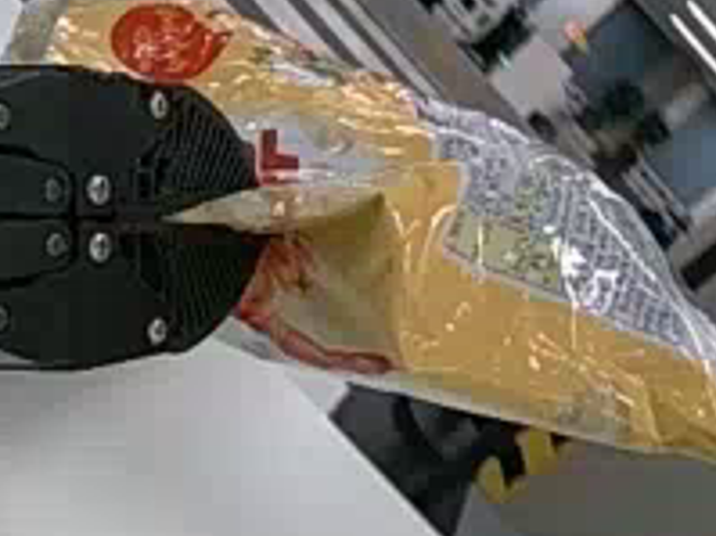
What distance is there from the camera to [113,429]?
455 mm

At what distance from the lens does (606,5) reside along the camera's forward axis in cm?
1376.3

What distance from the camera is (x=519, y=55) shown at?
8414 mm

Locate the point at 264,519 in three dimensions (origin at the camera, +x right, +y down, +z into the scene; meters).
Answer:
(-0.052, 0.147, 0.487)

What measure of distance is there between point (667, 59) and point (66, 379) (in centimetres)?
1493.9

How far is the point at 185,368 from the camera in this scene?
531mm

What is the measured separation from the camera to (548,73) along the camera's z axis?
8498 mm

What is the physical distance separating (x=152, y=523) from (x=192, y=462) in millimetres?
52

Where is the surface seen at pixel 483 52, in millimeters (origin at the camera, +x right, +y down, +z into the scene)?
(1589, -2721, 9586)

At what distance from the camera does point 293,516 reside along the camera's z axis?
0.51 meters

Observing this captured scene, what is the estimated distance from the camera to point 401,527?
57.9 centimetres

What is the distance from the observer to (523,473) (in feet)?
7.37

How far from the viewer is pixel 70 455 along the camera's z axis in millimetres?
424

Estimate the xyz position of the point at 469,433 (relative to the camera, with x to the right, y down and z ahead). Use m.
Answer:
(0.343, 0.498, 2.374)
